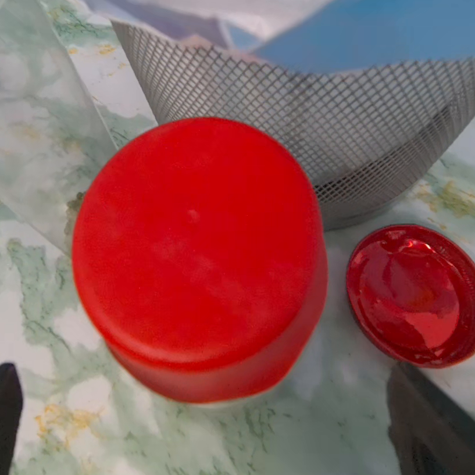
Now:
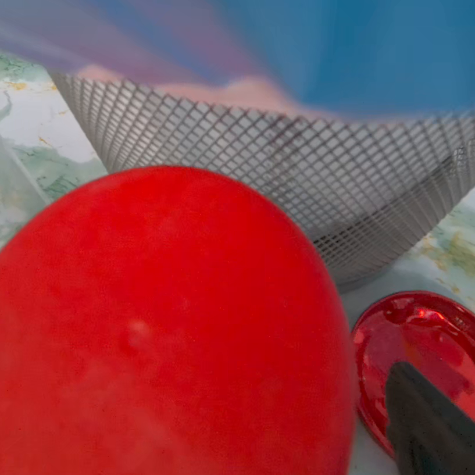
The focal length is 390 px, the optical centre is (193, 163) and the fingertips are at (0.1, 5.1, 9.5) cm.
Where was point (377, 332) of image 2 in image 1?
[373, 257]
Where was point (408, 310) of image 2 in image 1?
[400, 241]
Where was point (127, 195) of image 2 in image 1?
[178, 136]
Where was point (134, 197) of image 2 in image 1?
[183, 137]
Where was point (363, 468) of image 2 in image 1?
[354, 355]
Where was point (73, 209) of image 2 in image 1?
[144, 145]
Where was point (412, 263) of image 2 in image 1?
[408, 205]
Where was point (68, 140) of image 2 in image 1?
[116, 99]
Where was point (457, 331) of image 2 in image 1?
[439, 258]
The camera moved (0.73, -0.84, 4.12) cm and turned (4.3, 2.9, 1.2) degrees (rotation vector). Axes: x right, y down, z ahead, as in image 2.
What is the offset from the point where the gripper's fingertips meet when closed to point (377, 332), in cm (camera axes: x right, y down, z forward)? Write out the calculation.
Same point in image 1: (373, 257)
Lens distortion: small
Corrected for the turn = (373, 257) rotated by (-4.3, -2.9, -1.2) degrees = (355, 283)
Parallax in y = 283 − 332 = -49 px
Pixels from centre = 283 − 163 = 120 px
Depth = (focal length × move down − pixels from centre × move ahead) / parallax = (390 × (-0.84) − 120 × 4.12) / (-49) = (-327.6 − 494.4) / (-49) = -822 / (-49) = 16.8 cm
Right of the camera ≈ 7.9 cm
Down from the camera ≈ 6.8 cm
From the fingertips = (right, down, depth) − fingertips = (7.9, 6.8, 16.8) − (0.1, 5.1, 9.5) = (7.8, 1.7, 7.3) cm
Between the fingers? no
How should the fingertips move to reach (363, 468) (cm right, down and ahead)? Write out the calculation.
Same point in image 1: (354, 355)
Lens distortion: small
Corrected for the turn = (354, 355) rotated by (-4.3, -2.9, -1.2) degrees = (342, 385)
Parallax in y = 385 − 468 = -83 px
Pixels from centre = 385 − 163 = 222 px
Depth = (focal length × move down − pixels from centre × move ahead) / parallax = (390 × (-0.84) − 222 × 4.12) / (-83) = (-327.6 − 914.64) / (-83) = -1242.24 / (-83) = 15.0 cm
Right of the camera ≈ 6.5 cm
Down from the camera ≈ 11.0 cm
From the fingertips = (right, down, depth) − fingertips = (6.5, 11.0, 15.0) − (0.1, 5.1, 9.5) = (6.4, 5.9, 5.5) cm
Between the fingers? no
